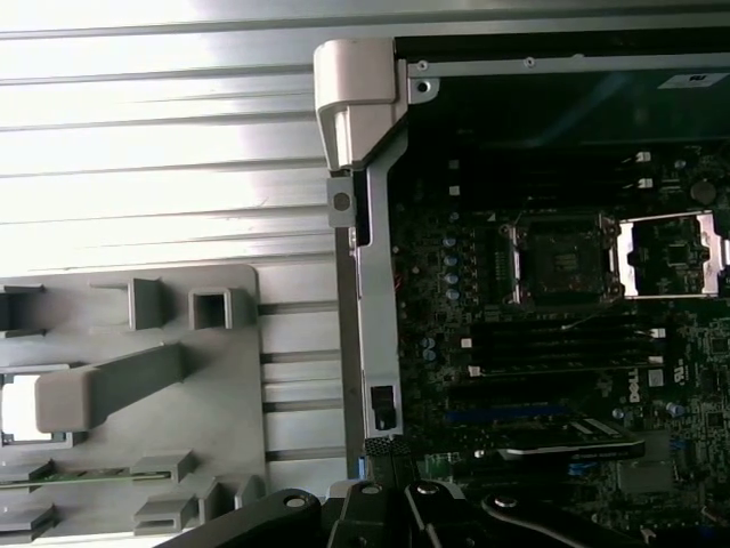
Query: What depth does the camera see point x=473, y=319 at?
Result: 353 mm.
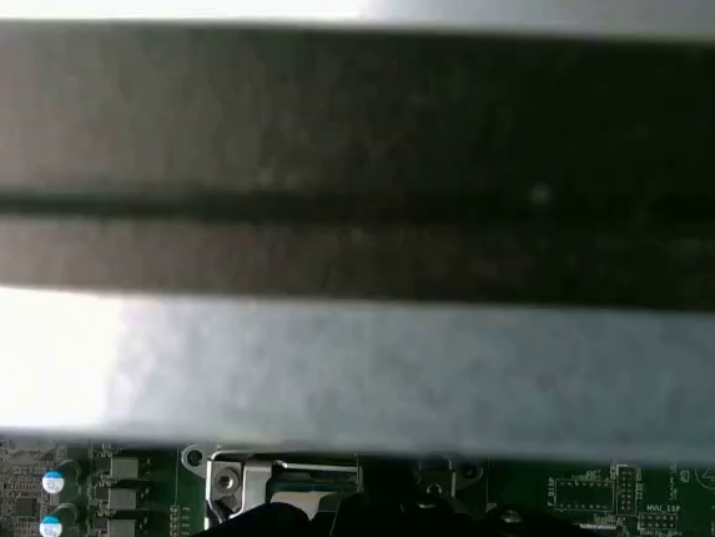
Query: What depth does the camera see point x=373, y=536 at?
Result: 127 mm.
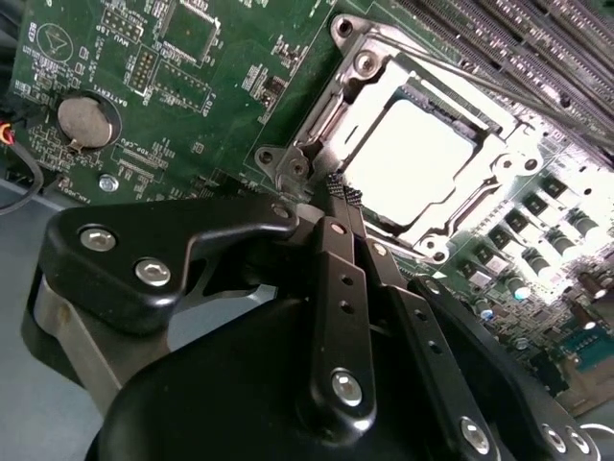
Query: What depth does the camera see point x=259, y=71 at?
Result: 139 mm.
